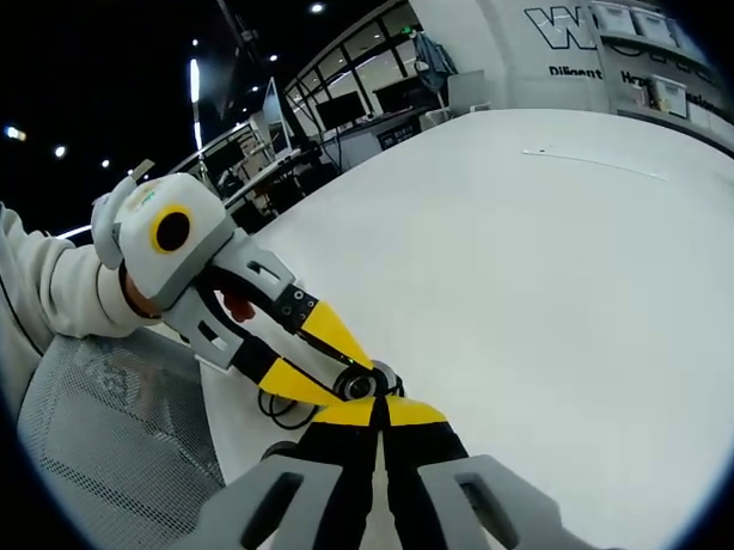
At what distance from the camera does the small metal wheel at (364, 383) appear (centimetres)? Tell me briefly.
About 13.4 centimeters.
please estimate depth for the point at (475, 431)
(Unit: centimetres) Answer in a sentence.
I'd say 10.3 centimeters.
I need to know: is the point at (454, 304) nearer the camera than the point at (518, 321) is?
No
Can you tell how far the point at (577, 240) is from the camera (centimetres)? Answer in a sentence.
It's roughly 16.0 centimeters from the lens.
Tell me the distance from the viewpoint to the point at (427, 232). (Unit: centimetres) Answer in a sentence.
It's about 26.2 centimeters away.
